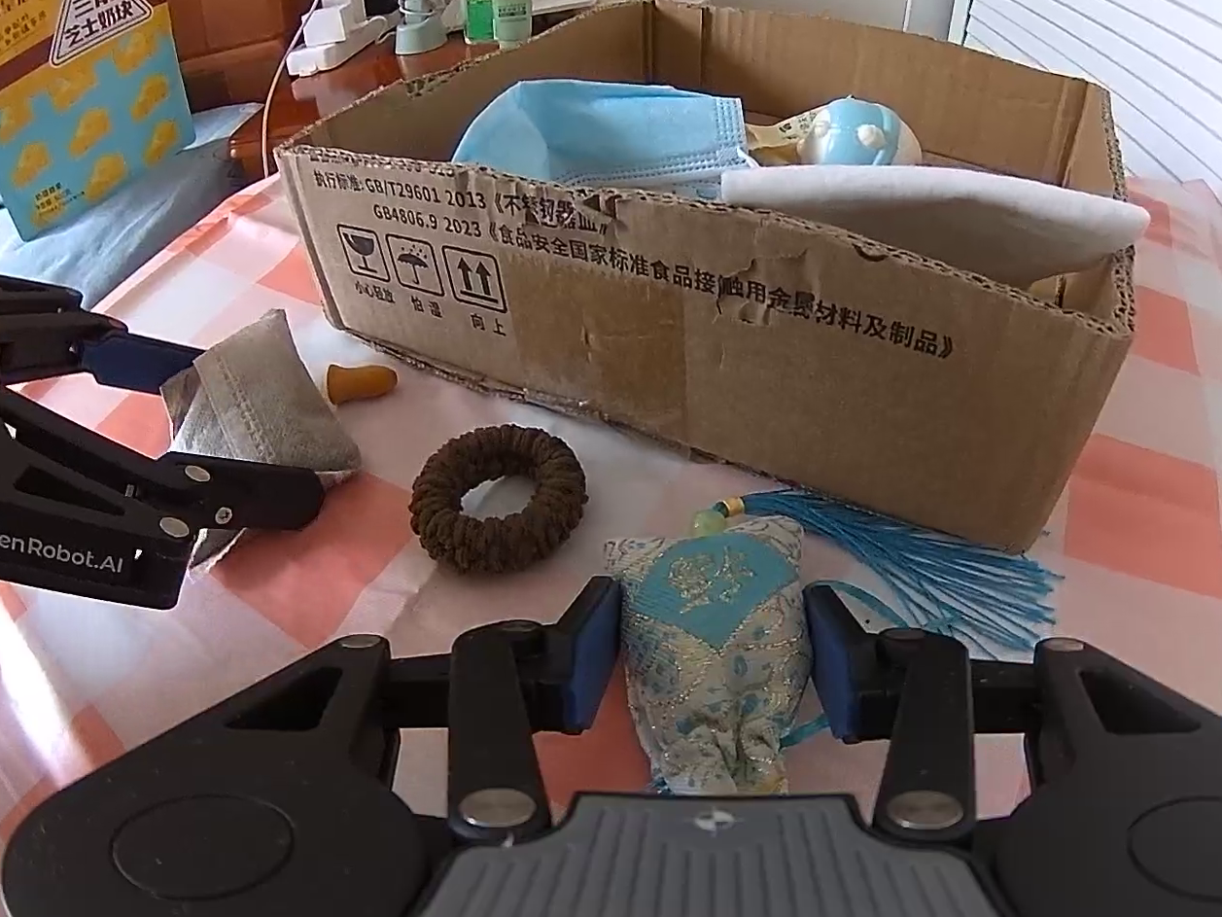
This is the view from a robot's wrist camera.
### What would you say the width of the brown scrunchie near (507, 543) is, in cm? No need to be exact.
5 cm.

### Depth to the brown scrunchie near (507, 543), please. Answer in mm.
172 mm.

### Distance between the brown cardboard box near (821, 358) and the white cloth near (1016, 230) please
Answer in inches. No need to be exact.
2 in.

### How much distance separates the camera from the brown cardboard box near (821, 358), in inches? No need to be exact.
6 in.

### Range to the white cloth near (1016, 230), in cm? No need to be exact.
15 cm.

